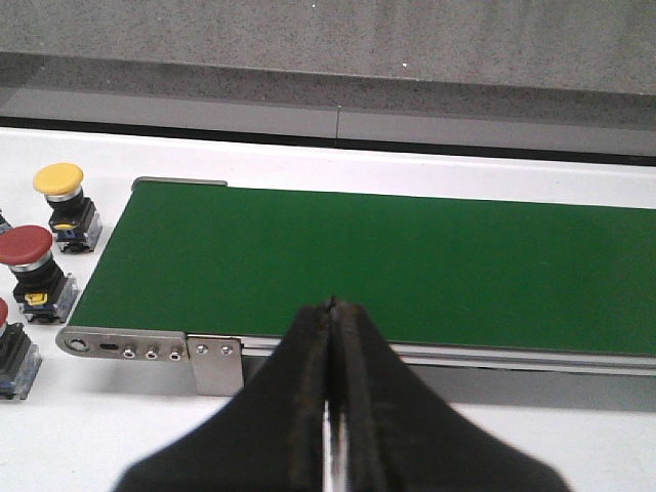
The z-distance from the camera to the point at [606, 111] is 55.1 cm.
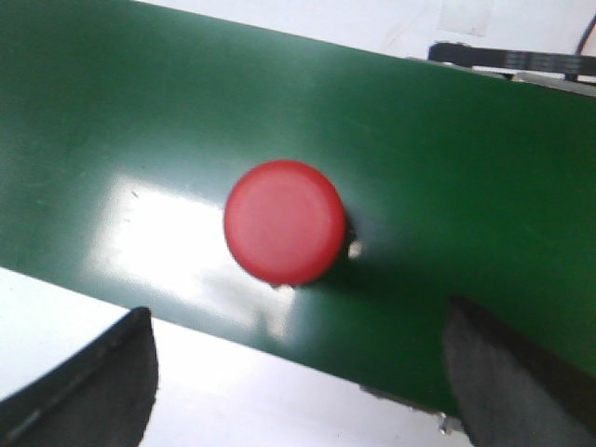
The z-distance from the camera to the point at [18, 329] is 29.4 cm.
